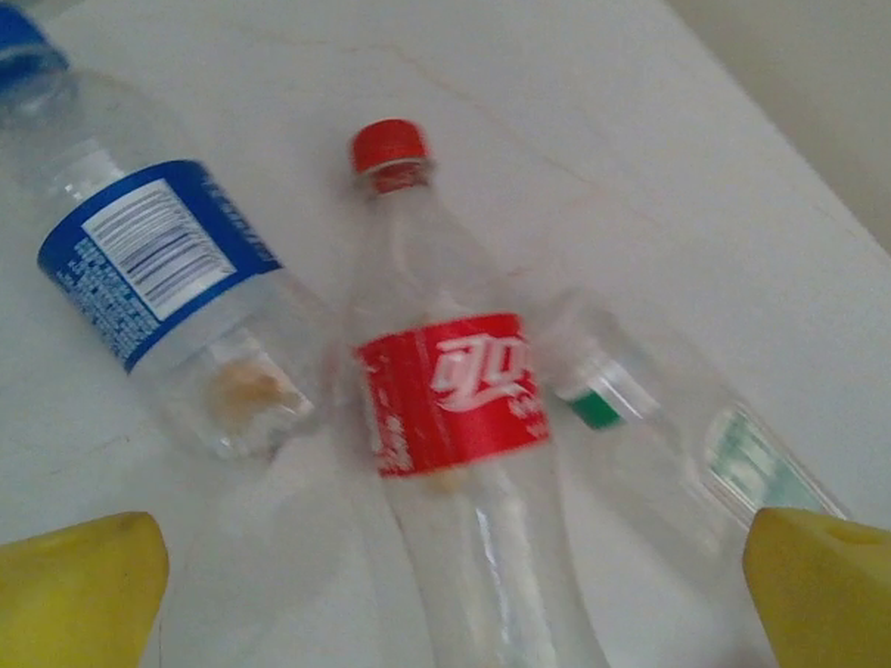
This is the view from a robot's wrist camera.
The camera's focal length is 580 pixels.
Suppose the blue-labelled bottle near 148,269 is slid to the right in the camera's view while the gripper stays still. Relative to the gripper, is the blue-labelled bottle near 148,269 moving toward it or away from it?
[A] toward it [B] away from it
[A]
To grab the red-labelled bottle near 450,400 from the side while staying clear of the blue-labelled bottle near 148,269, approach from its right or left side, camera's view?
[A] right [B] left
[A]
